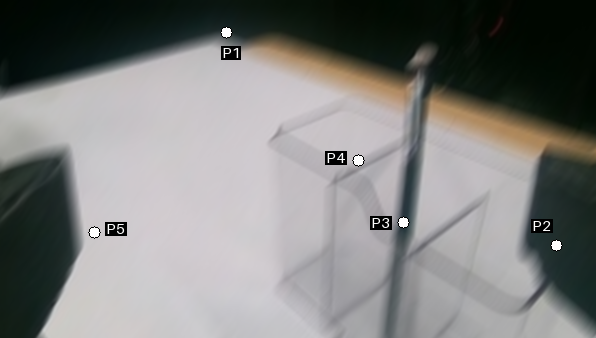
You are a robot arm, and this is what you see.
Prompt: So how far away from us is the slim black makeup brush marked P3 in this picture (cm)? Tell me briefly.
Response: Approximately 23.0 centimeters.

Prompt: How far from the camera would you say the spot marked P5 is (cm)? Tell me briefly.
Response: Around 32.2 centimeters.

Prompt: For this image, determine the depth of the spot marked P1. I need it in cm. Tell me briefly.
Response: That's 141.8 centimeters.

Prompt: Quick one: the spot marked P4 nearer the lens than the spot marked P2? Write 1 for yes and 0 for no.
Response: 0

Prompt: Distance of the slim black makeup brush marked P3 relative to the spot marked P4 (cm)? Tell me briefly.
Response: 4.9 centimeters

